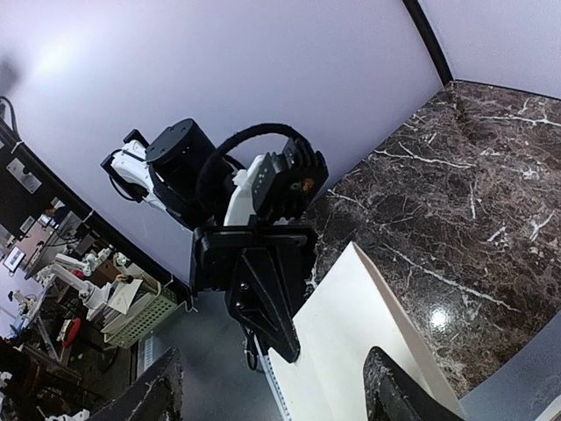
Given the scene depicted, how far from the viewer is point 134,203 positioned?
68.0cm

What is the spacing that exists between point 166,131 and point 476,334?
0.448 metres

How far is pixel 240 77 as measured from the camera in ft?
2.064

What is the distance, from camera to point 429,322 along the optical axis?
373mm

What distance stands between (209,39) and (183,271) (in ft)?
1.947

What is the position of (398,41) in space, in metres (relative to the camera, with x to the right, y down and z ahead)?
(0.349, -0.468, 0.692)

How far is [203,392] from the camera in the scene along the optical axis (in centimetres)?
53.0

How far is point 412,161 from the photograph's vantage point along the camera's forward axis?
2.031 ft

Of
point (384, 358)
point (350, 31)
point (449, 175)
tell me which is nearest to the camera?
point (384, 358)

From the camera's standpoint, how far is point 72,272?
1092 millimetres

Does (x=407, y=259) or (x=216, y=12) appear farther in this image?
(x=216, y=12)

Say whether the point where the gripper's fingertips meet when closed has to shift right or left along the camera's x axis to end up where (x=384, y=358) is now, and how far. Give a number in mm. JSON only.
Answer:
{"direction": "right", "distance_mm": 34}

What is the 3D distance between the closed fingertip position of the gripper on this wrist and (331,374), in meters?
0.064

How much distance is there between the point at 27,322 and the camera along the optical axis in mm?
2363

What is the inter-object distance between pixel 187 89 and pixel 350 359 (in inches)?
24.69

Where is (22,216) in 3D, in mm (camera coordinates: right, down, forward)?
(-672, 14, 614)

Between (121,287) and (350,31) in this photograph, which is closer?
(350,31)

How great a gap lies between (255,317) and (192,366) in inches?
19.99

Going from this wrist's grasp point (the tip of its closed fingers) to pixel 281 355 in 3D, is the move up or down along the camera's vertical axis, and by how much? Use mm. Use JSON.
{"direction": "down", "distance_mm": 44}

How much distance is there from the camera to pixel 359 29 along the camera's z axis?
2.135 ft

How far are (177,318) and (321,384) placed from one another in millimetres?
716

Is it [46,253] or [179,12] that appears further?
[46,253]

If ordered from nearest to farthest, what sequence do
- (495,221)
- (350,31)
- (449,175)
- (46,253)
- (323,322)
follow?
(323,322) < (495,221) < (449,175) < (350,31) < (46,253)

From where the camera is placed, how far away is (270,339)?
194 mm

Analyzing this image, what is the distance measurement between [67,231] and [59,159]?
12.13 inches

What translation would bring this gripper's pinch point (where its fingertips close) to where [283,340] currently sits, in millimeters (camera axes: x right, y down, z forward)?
(7, 30, 86)

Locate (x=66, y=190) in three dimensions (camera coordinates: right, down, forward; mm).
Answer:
(-491, -48, 599)
